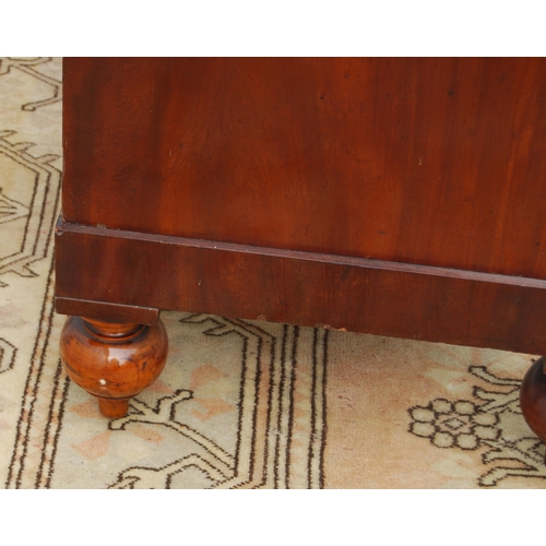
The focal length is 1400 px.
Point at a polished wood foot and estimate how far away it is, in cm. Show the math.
Pixel: (113, 359)
Endpoints: (60, 351), (164, 366)
Size in pixels = √((164 - 60)² + (366 - 351)²) = 105 px
Physical size ≈ 11.0 cm
Distance = focal length × physical size / size in pixels = 1400 × 11.0 / 105 = 146.7 cm
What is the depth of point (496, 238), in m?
1.317
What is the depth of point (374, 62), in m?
1.225
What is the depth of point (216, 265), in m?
1.366
